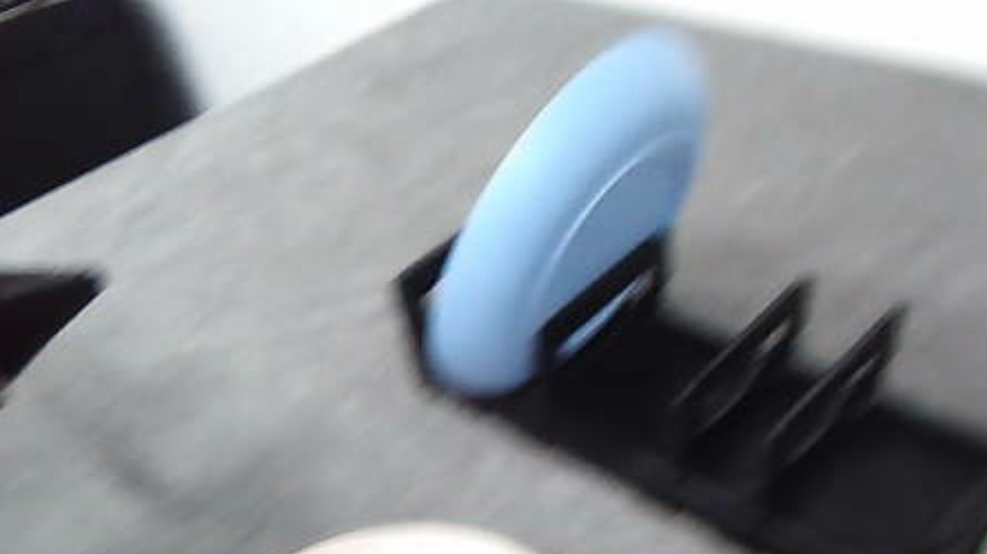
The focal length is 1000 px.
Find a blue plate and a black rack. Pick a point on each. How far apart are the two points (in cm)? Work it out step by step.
Blue plate: at (595, 178), depth ≈ 44.4 cm
Black rack: at (832, 477), depth ≈ 49.2 cm
Difference across the image ≈ 18.0 cm
Depth difference = 49.2 - 44.4 = 4.8 cm
Straight-line distance = sqrt(difference across the image^2 + depth difference^2) = sqrt(18.0^2 + 4.8^2) = 18.6 cm
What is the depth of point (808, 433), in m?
0.467
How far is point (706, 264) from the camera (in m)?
0.652
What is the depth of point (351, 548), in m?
0.482
